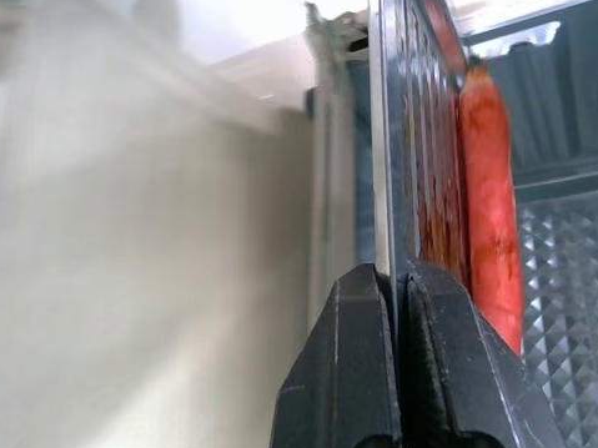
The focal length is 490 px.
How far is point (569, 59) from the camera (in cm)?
23.3
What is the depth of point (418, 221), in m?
0.106
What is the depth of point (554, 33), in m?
0.222
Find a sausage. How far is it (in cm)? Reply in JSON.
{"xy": [497, 285], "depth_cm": 15.1}
